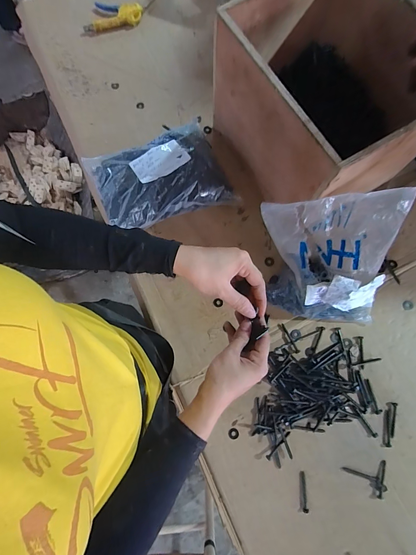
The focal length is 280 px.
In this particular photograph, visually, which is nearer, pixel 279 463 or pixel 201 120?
pixel 279 463

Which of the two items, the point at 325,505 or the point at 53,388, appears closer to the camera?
the point at 53,388

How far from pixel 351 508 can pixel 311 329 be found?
1.032 ft

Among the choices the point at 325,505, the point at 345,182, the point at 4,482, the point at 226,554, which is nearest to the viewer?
the point at 4,482

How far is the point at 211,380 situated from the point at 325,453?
0.322 m

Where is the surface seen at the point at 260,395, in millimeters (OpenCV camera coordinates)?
(99, 223, 528)

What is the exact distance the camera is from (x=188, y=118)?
681 millimetres

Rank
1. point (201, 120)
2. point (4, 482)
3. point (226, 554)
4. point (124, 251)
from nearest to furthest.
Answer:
point (4, 482) < point (124, 251) < point (201, 120) < point (226, 554)

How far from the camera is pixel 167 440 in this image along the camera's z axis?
0.341 m

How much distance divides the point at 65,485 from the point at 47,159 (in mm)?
1658

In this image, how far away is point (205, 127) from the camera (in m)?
0.665

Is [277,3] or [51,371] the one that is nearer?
[51,371]

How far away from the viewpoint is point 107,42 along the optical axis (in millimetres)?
738

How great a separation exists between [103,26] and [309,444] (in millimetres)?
1074

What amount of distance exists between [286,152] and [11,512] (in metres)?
0.505

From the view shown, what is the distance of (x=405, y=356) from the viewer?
1.802 feet

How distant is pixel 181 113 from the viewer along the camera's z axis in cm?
68.9

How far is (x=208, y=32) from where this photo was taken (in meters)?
0.713

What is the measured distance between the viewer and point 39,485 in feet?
0.514

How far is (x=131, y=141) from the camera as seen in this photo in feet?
2.135

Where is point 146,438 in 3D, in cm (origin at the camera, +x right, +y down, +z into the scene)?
(-8.1, 21.2, 36.2)

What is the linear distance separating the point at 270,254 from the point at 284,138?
229 millimetres

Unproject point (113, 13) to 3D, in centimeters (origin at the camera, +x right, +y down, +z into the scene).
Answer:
(-24.1, -67.1, 73.0)
